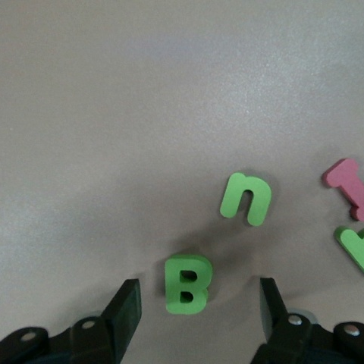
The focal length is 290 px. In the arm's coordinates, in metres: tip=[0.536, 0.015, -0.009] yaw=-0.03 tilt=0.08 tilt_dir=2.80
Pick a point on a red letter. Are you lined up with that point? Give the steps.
Red letter: at (355, 189)
Going straight down, the gripper lands at: (199, 289)
Offset right in the picture ≈ 0.079 m
Offset up in the picture ≈ 0.056 m
Picture right, in the arm's axes = (cos(yaw), sin(yaw)) = (cos(-0.03), sin(-0.03)) = (1.000, -0.030)
Picture up, in the arm's axes = (-sin(yaw), cos(yaw)) = (0.030, 1.000)
Move = offset right × picture right + offset up × picture up = 0.079 × (1.000, -0.030) + 0.056 × (0.030, 1.000) = (0.081, 0.054) m
Target = tip + move = (0.536, 0.015) + (0.081, 0.054) = (0.617, 0.069) m
Length of the move = √(0.081² + 0.054²) = 0.097 m
Lined up (within 0.02 m)? 0.097 ≥ 0.02, so no
